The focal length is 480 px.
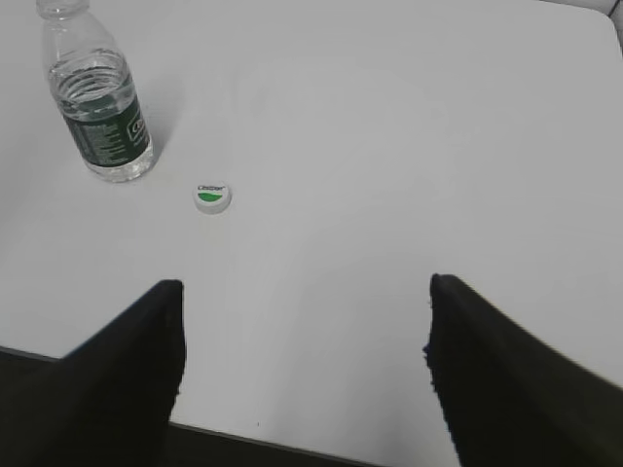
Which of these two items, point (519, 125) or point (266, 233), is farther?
point (519, 125)

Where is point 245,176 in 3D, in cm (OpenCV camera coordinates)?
(-6.3, -3.6, 44.2)

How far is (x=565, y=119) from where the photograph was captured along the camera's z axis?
1.678 feet

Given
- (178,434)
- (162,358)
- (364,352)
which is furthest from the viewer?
(364,352)

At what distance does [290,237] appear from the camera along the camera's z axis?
407 millimetres

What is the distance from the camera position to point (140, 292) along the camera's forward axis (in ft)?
1.215

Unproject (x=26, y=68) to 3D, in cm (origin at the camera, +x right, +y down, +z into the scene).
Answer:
(-29.9, -15.3, 50.1)

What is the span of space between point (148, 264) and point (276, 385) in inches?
5.59

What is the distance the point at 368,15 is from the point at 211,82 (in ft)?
0.726

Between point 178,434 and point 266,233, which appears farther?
point 266,233

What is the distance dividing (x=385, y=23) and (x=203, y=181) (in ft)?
1.032

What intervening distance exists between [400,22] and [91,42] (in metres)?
0.379

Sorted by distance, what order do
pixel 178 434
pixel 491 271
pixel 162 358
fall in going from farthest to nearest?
1. pixel 491 271
2. pixel 178 434
3. pixel 162 358

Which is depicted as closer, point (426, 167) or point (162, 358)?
point (162, 358)

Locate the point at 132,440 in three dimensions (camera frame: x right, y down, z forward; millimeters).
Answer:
(-33, 41, 88)

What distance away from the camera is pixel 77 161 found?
438mm

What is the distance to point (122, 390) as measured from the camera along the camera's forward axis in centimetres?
8.4

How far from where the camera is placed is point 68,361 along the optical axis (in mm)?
83

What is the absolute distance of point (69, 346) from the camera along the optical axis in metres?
0.343

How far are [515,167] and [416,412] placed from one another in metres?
0.259

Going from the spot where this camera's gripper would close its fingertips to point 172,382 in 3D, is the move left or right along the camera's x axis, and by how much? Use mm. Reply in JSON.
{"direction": "left", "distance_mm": 31}

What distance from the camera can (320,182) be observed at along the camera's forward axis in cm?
44.3

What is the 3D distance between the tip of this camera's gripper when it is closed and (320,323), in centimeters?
25.1

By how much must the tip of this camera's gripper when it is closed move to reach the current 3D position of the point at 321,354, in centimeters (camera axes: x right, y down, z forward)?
(0.7, 7.7, 23.1)

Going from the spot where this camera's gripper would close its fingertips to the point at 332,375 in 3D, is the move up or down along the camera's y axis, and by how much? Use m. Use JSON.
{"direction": "down", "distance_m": 0.089}

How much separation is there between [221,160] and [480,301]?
0.376m

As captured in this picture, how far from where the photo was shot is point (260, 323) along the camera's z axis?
36.2 centimetres
